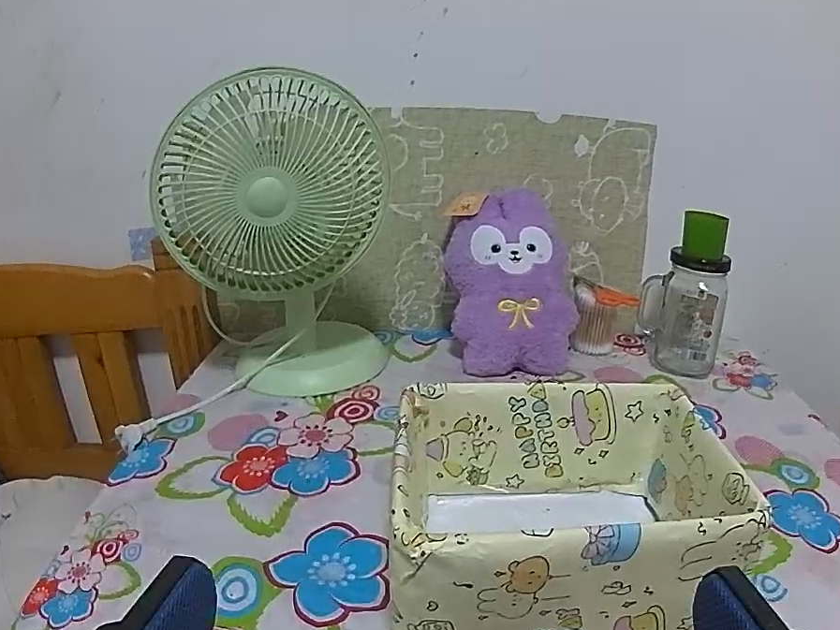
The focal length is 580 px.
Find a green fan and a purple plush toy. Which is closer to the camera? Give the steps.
Green fan: at (270, 175), depth ≈ 43.8 cm
Purple plush toy: at (504, 256), depth ≈ 61.4 cm
Compare the depths: 43.8 < 61.4
Closer to the camera: green fan
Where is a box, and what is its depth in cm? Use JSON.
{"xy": [587, 585], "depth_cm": 26.6}
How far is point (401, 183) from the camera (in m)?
0.67
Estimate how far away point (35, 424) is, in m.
0.77
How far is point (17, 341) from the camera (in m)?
0.70
